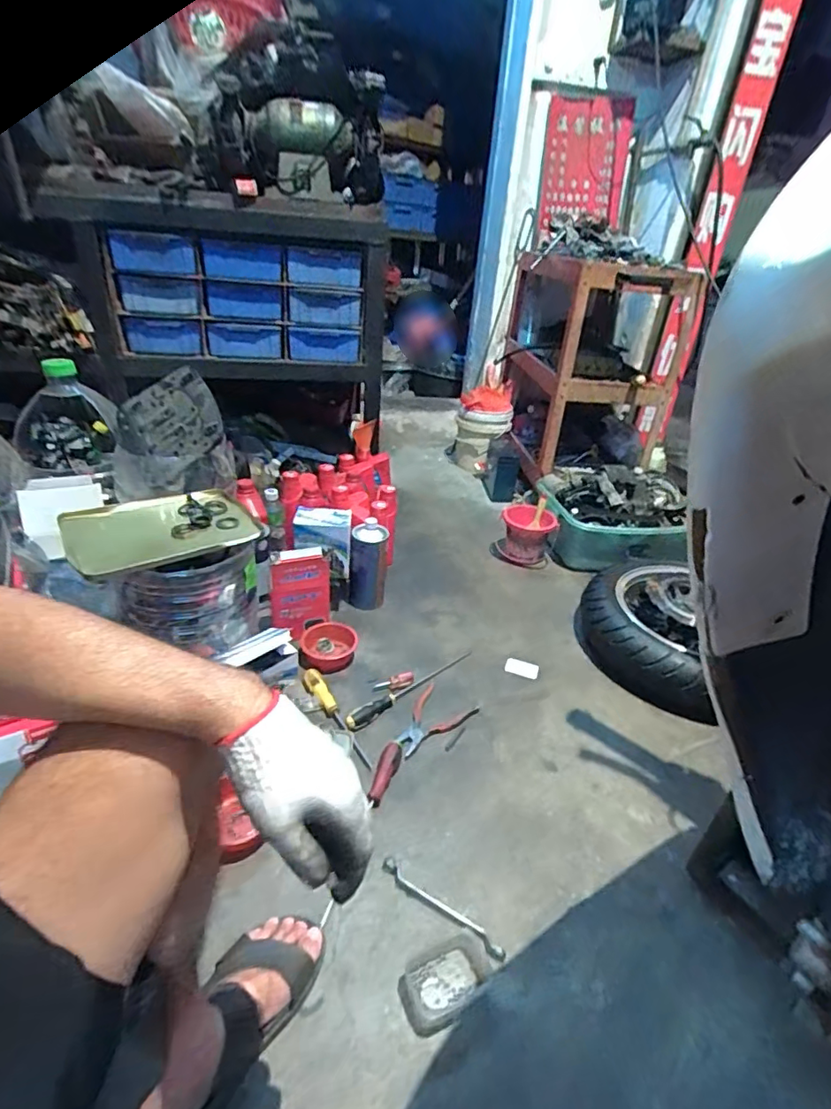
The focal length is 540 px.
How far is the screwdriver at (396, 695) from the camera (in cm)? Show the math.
Edges: (351, 732), (466, 653)
Physical size parallel to the image plane: about 28.3 cm
Size in the image = sqrt((466 - 351)^2 + (732 - 653)^2) = 140 px
Distance from the camera = focal length * physical size / size in the image = 540 * 28.3 / 140 = 109.2 cm
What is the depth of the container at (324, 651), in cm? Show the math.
Edges: (298, 647), (357, 647)
Physical size parallel to the image plane: about 12.7 cm
Size in the image = 357 - 298 = 59 px
Distance from the camera = focal length * physical size / size in the image = 540 * 12.7 / 59 = 116.2 cm
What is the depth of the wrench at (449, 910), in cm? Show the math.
Edges: (383, 863), (506, 958)
Physical size parallel to the image plane: about 21.4 cm
Size in the image = sqrt((506 - 383)^2 + (958 - 863)^2) = 155 px
Distance from the camera = focal length * physical size / size in the image = 540 * 21.4 / 155 = 74.6 cm
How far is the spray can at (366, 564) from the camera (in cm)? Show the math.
Edges: (371, 517), (365, 611)
Physical size parallel to the image plane: about 22.6 cm
Size in the image = sqrt((371 - 365)^2 + (611 - 517)^2) = 94 px
Distance from the camera = focal length * physical size / size in the image = 540 * 22.6 / 94 = 129.8 cm
